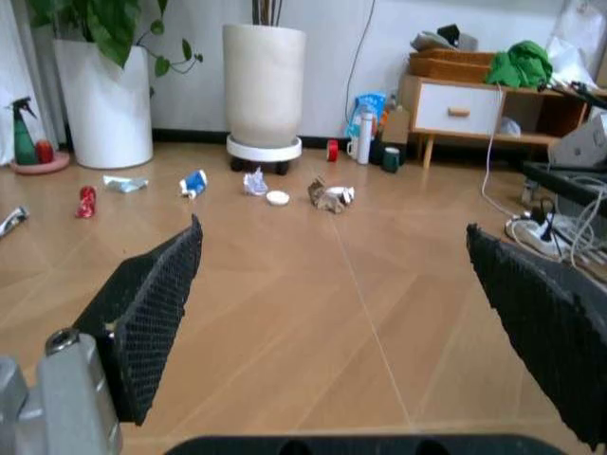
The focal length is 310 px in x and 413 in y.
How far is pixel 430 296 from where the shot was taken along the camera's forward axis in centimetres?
82.6

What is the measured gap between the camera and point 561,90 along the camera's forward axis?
165.3cm

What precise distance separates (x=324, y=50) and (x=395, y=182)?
2.542 ft

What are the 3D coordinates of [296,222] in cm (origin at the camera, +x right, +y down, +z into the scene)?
(-1.5, -1.4, 112.7)

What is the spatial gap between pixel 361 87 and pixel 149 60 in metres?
1.300

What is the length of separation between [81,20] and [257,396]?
1.422 m

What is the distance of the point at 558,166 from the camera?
4.497 feet

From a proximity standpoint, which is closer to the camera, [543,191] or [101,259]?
[101,259]

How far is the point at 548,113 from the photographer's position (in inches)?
77.58

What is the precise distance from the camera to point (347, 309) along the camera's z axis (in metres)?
0.757

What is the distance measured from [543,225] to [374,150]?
877mm

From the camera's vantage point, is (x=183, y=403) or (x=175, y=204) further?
(x=175, y=204)

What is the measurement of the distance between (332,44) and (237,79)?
2.417 ft

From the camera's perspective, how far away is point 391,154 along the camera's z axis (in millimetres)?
1681

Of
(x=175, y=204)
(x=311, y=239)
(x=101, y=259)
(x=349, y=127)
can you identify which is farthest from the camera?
(x=349, y=127)

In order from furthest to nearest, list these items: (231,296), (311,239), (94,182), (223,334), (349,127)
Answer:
1. (349,127)
2. (94,182)
3. (311,239)
4. (231,296)
5. (223,334)

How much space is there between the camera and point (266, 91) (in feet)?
4.541

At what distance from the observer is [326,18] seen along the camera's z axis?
1801mm

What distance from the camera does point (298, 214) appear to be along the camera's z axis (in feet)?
3.869

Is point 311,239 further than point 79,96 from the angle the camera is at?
No

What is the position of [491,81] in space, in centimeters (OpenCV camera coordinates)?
(109.8, -62.4, 172.1)

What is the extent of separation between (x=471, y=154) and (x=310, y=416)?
2.135m

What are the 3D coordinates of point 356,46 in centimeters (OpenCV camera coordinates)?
(34.3, -83.2, 186.3)
